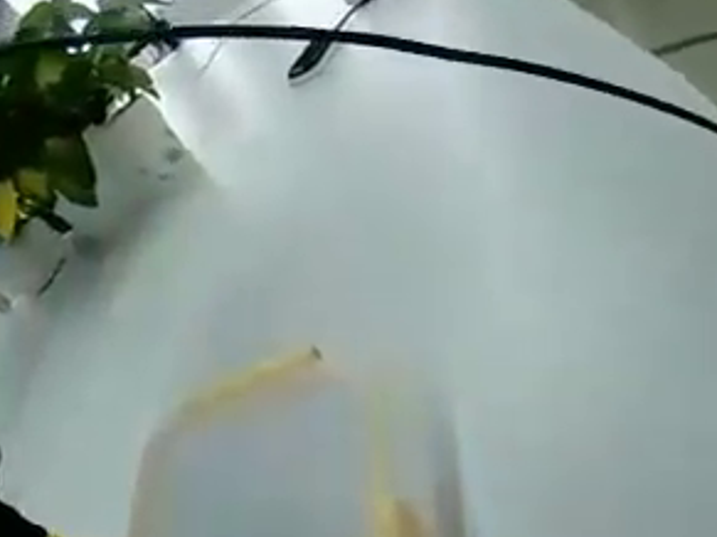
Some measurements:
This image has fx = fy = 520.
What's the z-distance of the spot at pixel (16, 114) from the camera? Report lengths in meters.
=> 0.461
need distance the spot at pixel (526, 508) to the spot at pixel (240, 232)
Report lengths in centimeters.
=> 32.5
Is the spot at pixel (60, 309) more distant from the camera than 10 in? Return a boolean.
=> True
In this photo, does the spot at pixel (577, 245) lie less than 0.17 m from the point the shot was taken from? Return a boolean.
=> False
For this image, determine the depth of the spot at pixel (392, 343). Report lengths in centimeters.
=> 25.9
